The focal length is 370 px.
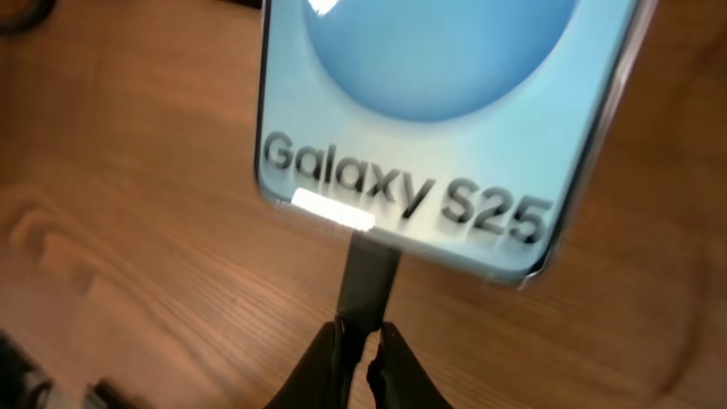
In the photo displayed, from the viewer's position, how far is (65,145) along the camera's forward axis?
51.3 centimetres

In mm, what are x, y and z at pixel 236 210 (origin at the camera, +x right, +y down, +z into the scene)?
(-123, 8, 367)

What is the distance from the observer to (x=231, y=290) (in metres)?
0.367

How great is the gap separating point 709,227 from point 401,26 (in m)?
0.248

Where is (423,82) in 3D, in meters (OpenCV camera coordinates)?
(0.011, -0.020, 0.062)

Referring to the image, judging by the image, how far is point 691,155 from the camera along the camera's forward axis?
8.38 inches

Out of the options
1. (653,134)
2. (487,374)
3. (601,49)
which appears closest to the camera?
(601,49)

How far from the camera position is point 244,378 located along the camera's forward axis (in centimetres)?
35.7

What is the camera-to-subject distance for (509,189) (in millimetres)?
62

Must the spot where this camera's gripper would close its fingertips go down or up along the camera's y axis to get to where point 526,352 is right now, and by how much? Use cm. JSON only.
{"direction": "down", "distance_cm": 6.7}

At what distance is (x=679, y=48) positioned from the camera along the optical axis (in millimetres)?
217

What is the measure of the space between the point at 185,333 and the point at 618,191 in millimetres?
415

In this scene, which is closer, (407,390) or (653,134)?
(407,390)

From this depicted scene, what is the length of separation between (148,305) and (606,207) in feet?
1.508

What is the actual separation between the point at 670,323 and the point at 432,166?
0.240 metres

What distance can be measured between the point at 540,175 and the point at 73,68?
2.128 feet

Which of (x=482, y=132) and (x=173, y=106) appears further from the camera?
(x=173, y=106)

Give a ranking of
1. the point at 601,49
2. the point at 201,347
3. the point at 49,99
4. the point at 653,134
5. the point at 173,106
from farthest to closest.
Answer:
the point at 49,99
the point at 173,106
the point at 201,347
the point at 653,134
the point at 601,49

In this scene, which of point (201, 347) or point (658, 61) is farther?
point (201, 347)

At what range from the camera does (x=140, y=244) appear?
0.434 m

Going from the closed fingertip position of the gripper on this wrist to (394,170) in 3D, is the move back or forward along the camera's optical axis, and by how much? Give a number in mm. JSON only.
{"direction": "back", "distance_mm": 27}

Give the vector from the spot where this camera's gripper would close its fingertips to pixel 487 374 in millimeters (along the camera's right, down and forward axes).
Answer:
(91, 86, 164)

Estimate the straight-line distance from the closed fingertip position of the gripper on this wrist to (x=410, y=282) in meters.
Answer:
0.197

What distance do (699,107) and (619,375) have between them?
16.7 cm

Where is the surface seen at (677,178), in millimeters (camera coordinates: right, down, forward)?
(187, -14, 215)

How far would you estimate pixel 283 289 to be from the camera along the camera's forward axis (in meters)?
0.340

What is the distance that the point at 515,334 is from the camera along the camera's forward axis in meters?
0.252
